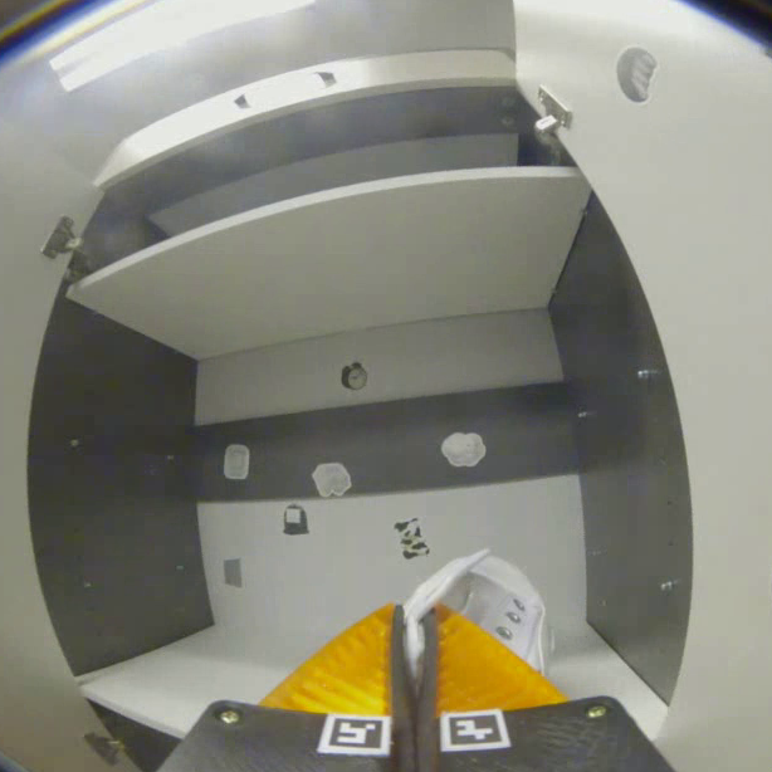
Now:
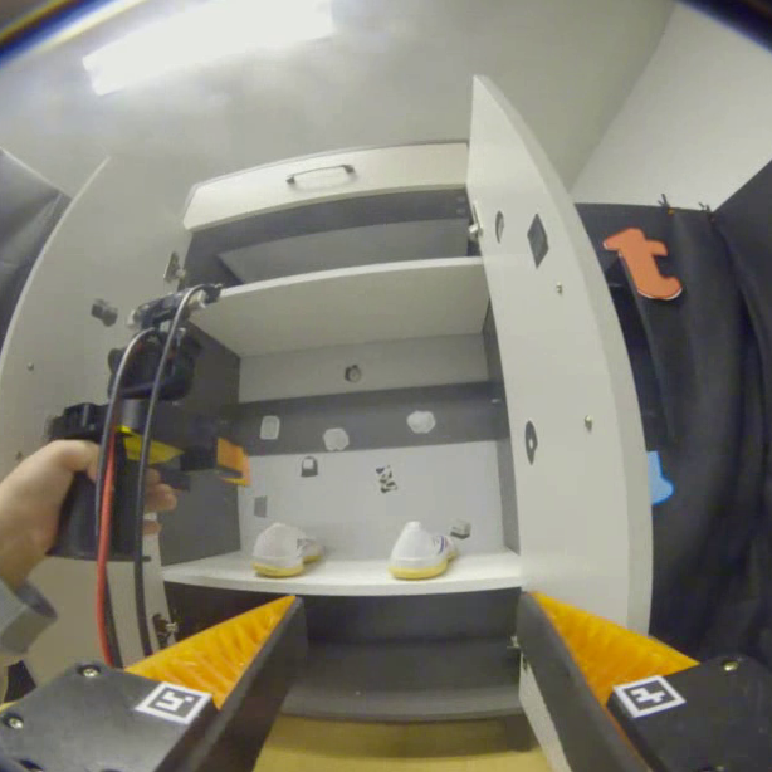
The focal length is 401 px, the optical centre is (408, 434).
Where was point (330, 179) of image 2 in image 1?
[297, 88]
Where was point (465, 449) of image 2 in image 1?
[533, 489]
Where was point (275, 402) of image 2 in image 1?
[244, 424]
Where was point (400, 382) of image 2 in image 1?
[427, 388]
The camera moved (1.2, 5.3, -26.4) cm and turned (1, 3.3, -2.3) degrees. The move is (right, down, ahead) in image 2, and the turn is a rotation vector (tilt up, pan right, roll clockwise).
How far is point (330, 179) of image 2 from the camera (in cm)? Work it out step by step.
Match in image 1: (297, 88)
Lens distortion: too large to triangulate
Estimated depth ≈ 52.6 cm
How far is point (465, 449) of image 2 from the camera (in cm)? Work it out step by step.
Match in image 1: (533, 489)
Lens distortion: too large to triangulate
Estimated depth ≈ 68.6 cm
